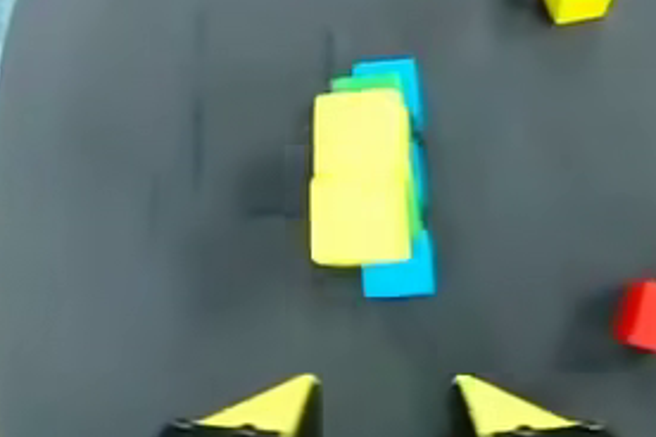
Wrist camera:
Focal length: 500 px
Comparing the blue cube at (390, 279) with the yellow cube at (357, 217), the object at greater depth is the blue cube.
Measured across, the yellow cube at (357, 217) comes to 0.034 m.
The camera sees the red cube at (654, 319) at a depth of 0.203 m.
